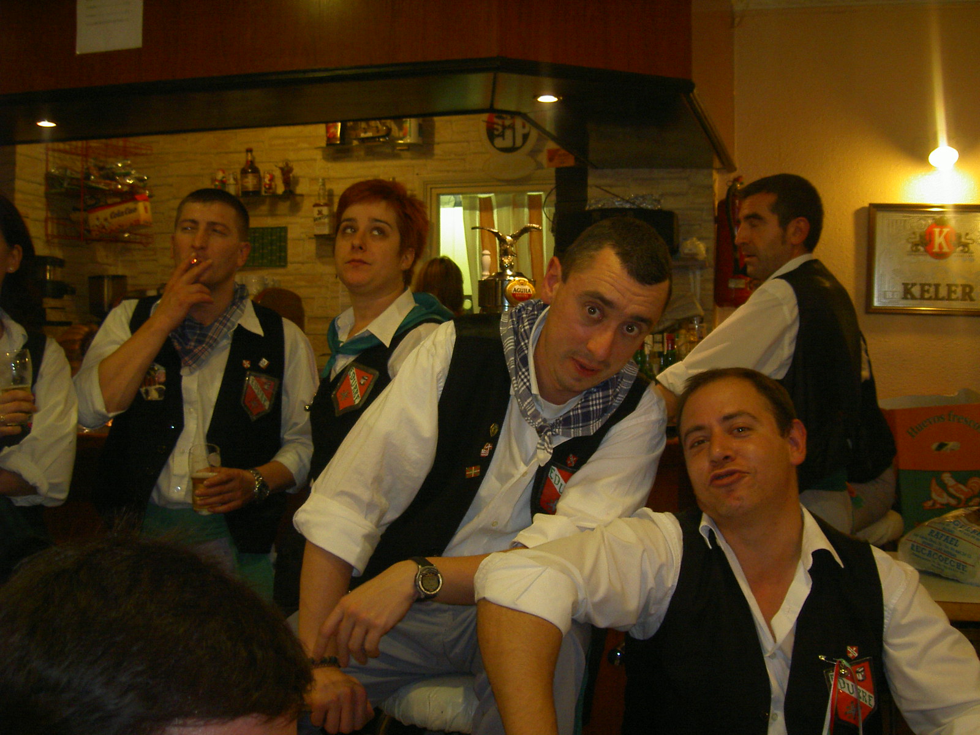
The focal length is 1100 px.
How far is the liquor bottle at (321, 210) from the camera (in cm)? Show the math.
Edges: (320, 177), (323, 235)
Real size ≈ 28.2 cm
Apparent size = √((323 − 320)² + (235 − 177)²) = 58 px
Depth = focal length × real size ÷ apparent size = 1100 × 28.2 ÷ 58 = 534.8 cm
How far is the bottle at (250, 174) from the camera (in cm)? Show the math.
Edges: (250, 147), (251, 195)
Real size ≈ 22.7 cm
Apparent size = √((251 − 250)² + (195 − 147)²) = 48 px
Depth = focal length × real size ÷ apparent size = 1100 × 22.7 ÷ 48 = 520.2 cm
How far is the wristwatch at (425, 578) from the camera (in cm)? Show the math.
Edges: (423, 557), (427, 600)
Real size ≈ 6.2 cm
Apparent size = √((427 − 423)² + (600 − 557)²) = 43 px
Depth = focal length × real size ÷ apparent size = 1100 × 6.2 ÷ 43 = 158.6 cm
